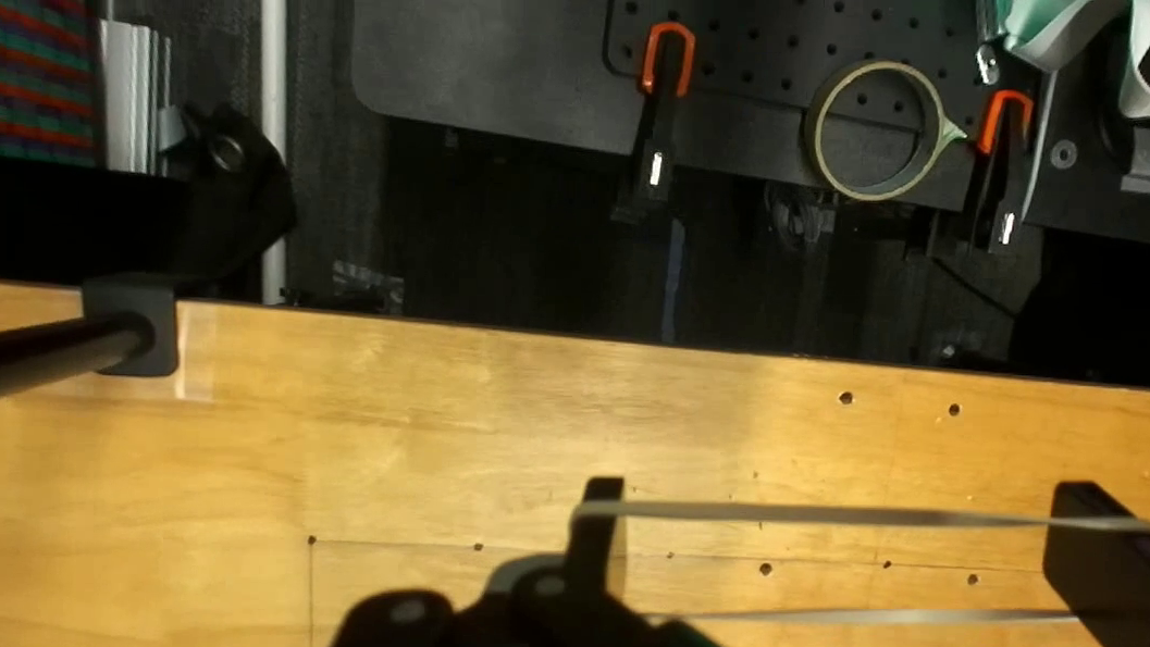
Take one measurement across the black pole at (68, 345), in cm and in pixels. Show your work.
Real size ≈ 3.1 cm
Endpoints: (64, 321), (74, 377)
Apparent size = √((74 − 64)² + (377 − 321)²) = 57 px
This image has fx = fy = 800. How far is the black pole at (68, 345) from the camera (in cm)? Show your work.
Distance = focal length × real size / apparent size = 800 × 3.1 / 57 = 43.5 cm
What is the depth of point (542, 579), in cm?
11.6
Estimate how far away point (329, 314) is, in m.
0.494
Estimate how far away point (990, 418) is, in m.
0.576
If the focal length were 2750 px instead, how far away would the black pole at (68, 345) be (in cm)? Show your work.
Distance = focal length × real size / apparent size = 2750 × 3.1 / 57 = 149.6 cm
